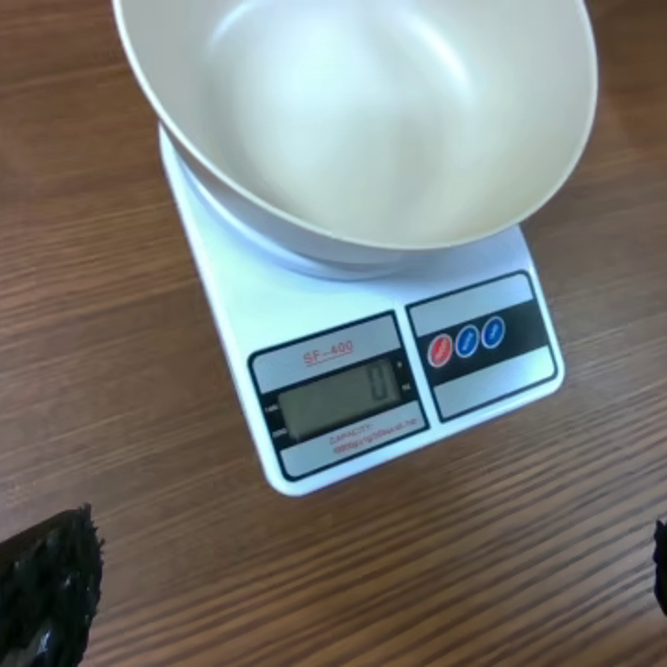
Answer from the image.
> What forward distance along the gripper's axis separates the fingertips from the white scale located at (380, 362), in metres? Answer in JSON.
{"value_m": 0.160}
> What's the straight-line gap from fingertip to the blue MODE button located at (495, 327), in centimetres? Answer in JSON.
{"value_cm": 19.9}
